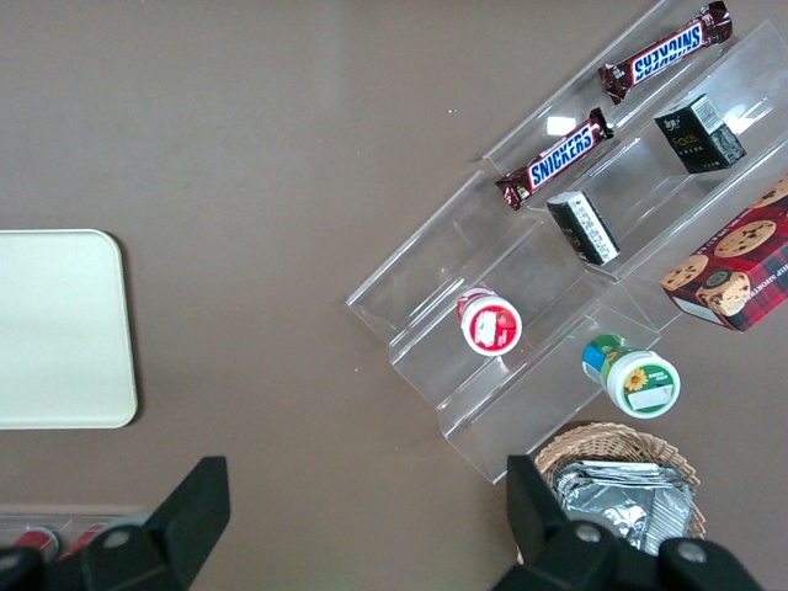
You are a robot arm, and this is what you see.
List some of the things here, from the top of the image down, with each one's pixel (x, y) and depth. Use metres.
brown chocolate bar: [517, 186], 0.512 m
small black box: [576, 217], 0.423 m
white jar with green lid: [644, 384], 0.374 m
clear plastic container: [490, 410], 0.538 m
wicker basket: [606, 441], 0.625 m

